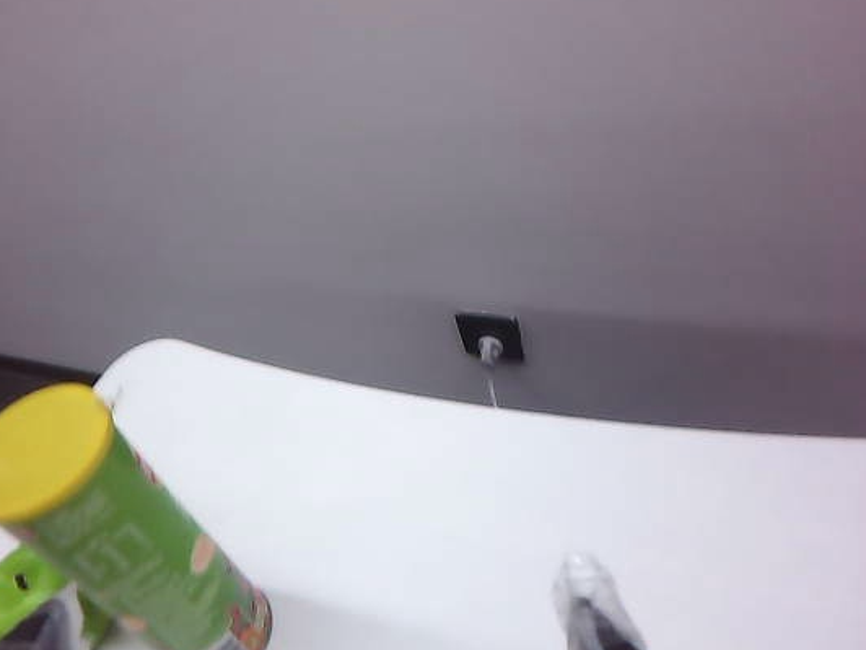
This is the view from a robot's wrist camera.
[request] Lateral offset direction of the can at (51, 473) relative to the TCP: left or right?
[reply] Left
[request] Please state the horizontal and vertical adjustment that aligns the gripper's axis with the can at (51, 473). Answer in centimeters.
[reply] Left: 13.5 cm, down: 14.2 cm
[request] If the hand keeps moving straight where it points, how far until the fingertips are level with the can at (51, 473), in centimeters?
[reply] Roughly 17.6 cm
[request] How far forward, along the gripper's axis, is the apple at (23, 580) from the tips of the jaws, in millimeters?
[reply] Roughly 247 mm
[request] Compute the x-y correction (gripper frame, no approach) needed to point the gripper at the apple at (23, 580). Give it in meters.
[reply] Left: 0.215 m, down: 0.298 m
